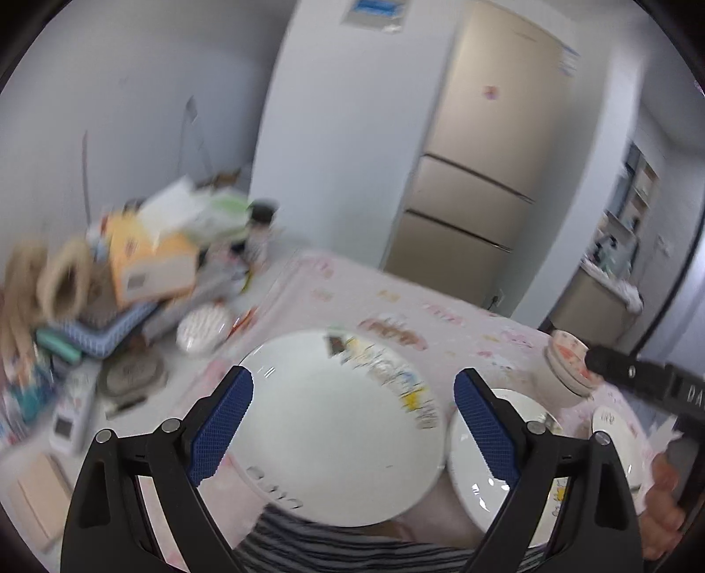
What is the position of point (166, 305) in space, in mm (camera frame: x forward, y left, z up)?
(234, 191, -12)

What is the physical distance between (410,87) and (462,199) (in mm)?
769

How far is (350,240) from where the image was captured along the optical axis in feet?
5.52

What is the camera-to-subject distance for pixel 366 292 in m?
0.44

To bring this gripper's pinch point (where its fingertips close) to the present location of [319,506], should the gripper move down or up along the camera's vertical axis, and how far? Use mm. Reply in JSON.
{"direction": "down", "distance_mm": 126}

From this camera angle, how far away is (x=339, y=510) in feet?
0.52

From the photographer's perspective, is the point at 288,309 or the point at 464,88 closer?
the point at 288,309

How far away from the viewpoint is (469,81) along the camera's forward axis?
2.293ft

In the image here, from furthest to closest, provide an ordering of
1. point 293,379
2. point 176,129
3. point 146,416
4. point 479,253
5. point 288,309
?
point 176,129 > point 479,253 > point 288,309 > point 293,379 > point 146,416

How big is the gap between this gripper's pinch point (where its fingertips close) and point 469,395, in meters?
0.06

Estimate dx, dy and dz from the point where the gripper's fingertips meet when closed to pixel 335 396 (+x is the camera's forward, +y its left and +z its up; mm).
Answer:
(131, 15, -68)

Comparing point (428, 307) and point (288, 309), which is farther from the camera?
point (428, 307)

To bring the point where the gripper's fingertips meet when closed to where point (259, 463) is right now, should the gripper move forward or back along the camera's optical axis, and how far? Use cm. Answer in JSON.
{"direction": "forward", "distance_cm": 4.3}

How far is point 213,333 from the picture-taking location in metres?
0.25

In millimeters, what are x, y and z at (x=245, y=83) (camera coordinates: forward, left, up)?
(2246, 1224, 2446)

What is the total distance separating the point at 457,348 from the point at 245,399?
34.8 centimetres

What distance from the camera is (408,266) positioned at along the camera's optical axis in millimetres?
1154

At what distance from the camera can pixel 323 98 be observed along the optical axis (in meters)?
1.22

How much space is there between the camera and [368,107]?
122.4cm

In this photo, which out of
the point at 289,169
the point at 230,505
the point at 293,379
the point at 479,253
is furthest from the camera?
the point at 289,169

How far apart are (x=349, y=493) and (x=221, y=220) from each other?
1.377 ft

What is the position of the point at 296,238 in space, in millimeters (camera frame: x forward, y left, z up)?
(1731, 355, 368)

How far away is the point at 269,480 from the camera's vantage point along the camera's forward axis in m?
0.16

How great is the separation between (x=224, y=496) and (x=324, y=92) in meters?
1.66

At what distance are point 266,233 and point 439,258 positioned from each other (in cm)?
89.1

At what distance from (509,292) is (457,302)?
3.635 ft
